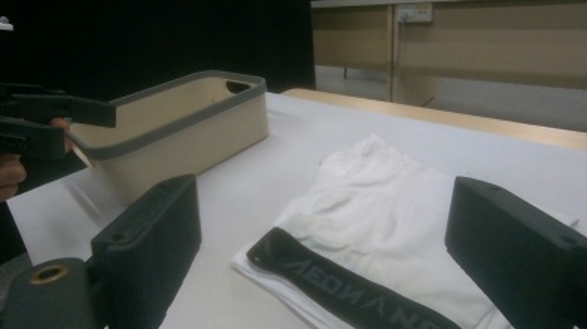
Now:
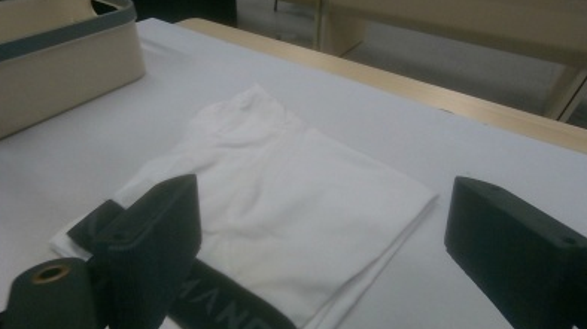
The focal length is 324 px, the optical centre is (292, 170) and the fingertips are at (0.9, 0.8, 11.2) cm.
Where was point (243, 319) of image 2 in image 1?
[415, 321]
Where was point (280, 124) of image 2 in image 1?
[400, 165]
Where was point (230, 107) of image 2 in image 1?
[352, 154]
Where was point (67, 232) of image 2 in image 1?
[246, 253]
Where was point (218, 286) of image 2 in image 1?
[382, 295]
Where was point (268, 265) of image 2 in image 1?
[422, 281]
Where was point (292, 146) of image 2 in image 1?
[415, 183]
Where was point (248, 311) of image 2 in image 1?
[416, 315]
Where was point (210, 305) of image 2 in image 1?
[381, 310]
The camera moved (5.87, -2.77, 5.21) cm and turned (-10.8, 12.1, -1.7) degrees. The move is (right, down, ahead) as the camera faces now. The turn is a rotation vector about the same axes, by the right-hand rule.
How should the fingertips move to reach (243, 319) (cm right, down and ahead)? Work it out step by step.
In image 1: (415, 321)
Lens distortion: small
With the camera's turn undone = (415, 321) rotated by (10.8, -12.1, 1.7) degrees = (333, 248)
Shift in x = 333 - 243 = 90 px
Pixels from centre = 333 - 292 = 41 px
Depth = (focal length · move right - pixels from centre · move ahead) / shift = (324 · 5.87 - 41 · 5.21) / 90 = (1901.88 - 213.61) / 90 = 1688.27 / 90 = 18.8 cm
Right of the camera = (x - centre x) · depth / focal length = (243 - 292) · 18.8 / 324 = -2.8 cm
Down from the camera = (y - centre y) · depth / focal length = (319 - 170) · 18.8 / 324 = 8.6 cm
Offset = (right, down, depth) - fingertips = (-2.8, 8.6, 18.8) - (0.9, 0.8, 11.2) = (-3.7, 7.8, 7.6) cm
Is that point where the fingertips would close? no
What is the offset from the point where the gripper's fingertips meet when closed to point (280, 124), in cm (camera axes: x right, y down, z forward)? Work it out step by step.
In image 1: (400, 165)
Lens distortion: small
With the camera's turn undone = (400, 165) rotated by (10.8, -12.1, 1.7) degrees = (330, 107)
Shift in x = 330 - 280 = 50 px
Pixels from centre = 330 - 292 = 38 px
Depth = (focal length · move right - pixels from centre · move ahead) / shift = (324 · 5.87 - 38 · 5.21) / 50 = (1901.88 - 197.98) / 50 = 1703.9 / 50 = 34.1 cm
Right of the camera = (x - centre x) · depth / focal length = (280 - 292) · 34.1 / 324 = -1.3 cm
Down from the camera = (y - centre y) · depth / focal length = (124 - 170) · 34.1 / 324 = -4.8 cm
Offset = (right, down, depth) - fingertips = (-1.3, -4.8, 34.1) - (0.9, 0.8, 11.2) = (-2.2, -5.6, 22.9) cm
Is that point where the fingertips would close? no
